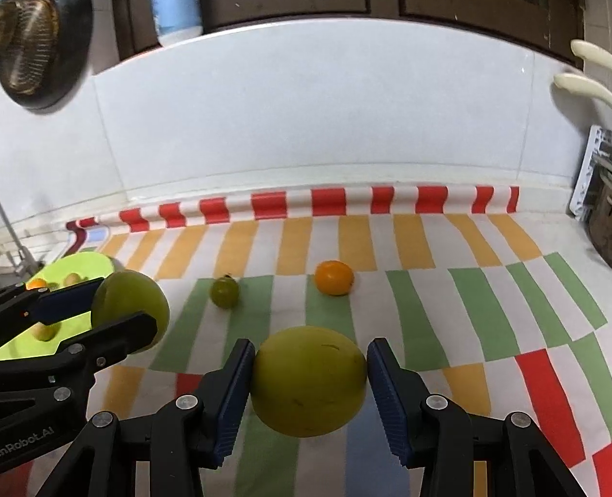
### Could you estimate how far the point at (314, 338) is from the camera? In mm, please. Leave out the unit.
106

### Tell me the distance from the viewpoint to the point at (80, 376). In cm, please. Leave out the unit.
8.5

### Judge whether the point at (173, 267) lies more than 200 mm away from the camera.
Yes.

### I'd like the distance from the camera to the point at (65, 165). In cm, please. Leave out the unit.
35.4

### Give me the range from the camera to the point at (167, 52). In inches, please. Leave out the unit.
10.8

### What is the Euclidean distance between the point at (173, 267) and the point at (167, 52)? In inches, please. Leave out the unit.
10.4

